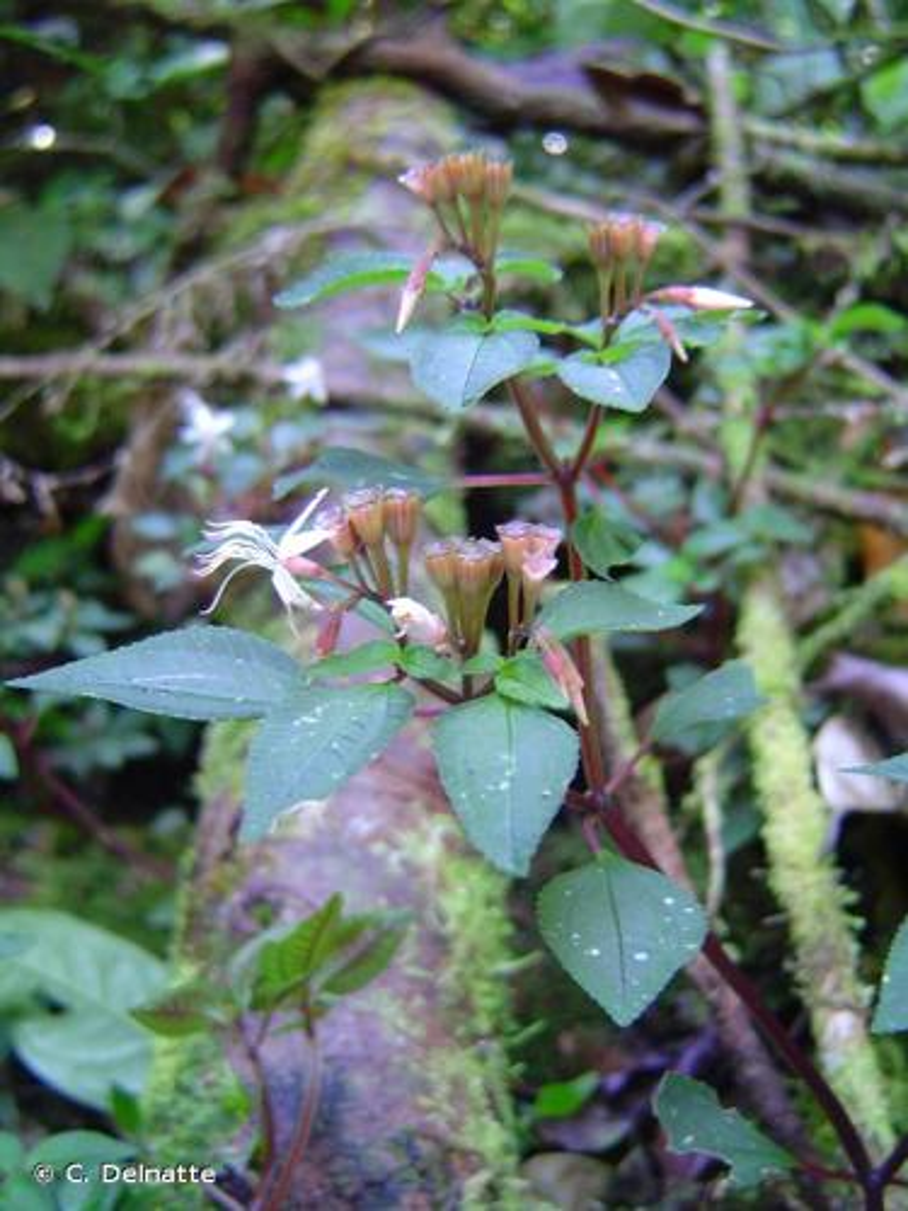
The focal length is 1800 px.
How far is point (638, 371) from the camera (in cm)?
47.2
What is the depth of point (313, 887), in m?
0.641
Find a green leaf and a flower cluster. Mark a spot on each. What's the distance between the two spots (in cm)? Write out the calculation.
Green leaf: pixel (182, 674), depth: about 45.6 cm
Flower cluster: pixel (466, 199), depth: about 48.3 cm
Difference across the image: about 14.6 cm
Depth difference = 48.3 - 45.6 = 2.7 cm
Distance = sqrt(difference across the image^2 + depth difference^2) = sqrt(14.6^2 + 2.7^2) = 14.8 cm
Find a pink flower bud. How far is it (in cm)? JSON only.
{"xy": [700, 299], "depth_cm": 49.9}
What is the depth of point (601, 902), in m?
0.471
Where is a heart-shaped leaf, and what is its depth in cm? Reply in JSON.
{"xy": [504, 776], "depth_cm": 42.0}
